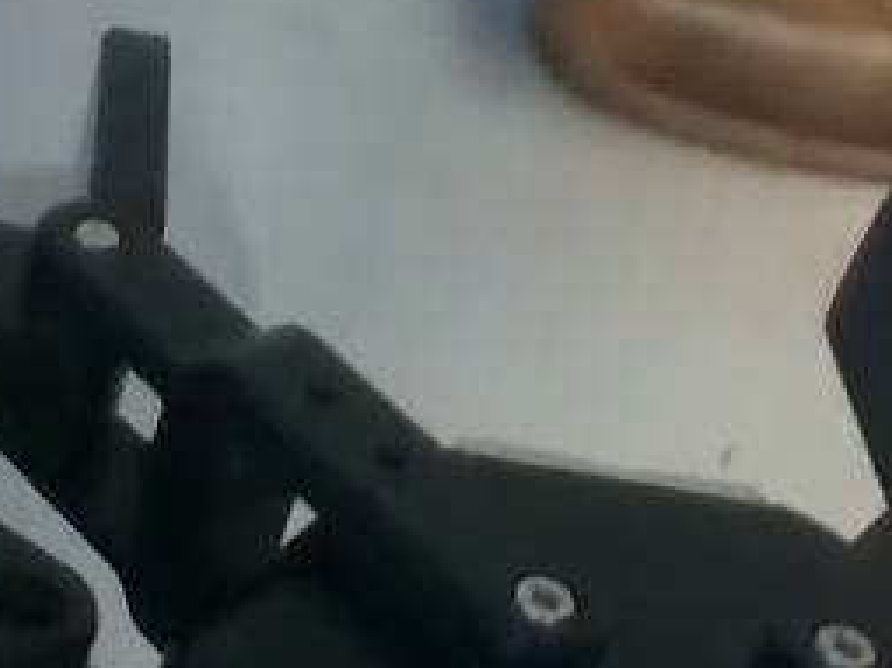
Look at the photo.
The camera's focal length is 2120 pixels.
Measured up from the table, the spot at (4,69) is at 0 mm.
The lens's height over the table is 318 mm.
